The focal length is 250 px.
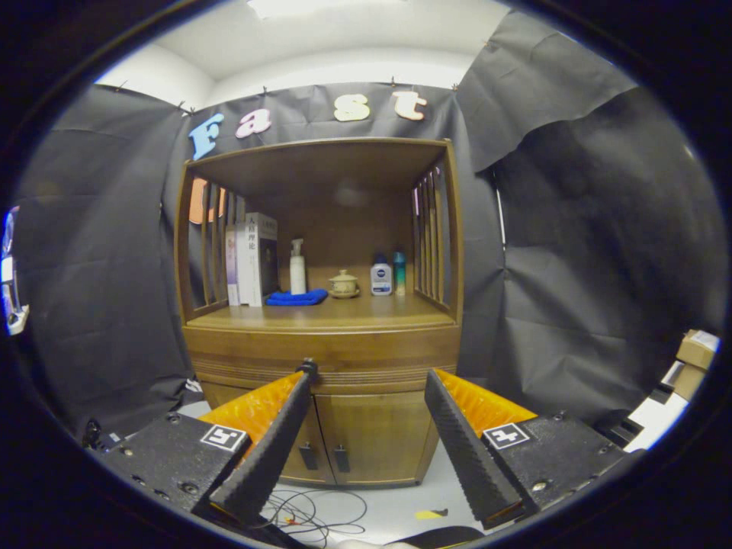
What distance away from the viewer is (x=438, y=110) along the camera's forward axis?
1.021m

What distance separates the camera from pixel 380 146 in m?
0.447

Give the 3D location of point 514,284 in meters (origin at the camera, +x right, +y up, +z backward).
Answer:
(0.652, -0.050, -0.940)

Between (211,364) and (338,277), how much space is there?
479 mm

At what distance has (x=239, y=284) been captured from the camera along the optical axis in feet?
2.023

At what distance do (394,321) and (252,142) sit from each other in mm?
1231

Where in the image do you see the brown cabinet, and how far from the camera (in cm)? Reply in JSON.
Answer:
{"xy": [374, 435], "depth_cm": 43.4}

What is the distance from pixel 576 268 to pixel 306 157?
0.916 meters

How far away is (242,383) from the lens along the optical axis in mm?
411

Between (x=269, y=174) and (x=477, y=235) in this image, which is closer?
(x=269, y=174)

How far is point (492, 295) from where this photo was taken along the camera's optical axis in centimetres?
104.6

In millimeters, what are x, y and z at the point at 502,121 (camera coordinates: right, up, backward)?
(573, 745, -705)

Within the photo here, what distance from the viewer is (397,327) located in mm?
431

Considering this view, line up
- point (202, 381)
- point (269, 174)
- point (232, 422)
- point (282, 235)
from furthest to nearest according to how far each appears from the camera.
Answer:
point (282, 235), point (269, 174), point (202, 381), point (232, 422)

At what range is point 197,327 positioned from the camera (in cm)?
40.8

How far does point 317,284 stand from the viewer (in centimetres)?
81.7

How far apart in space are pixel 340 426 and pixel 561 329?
2.695 feet

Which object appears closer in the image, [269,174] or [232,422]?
[232,422]
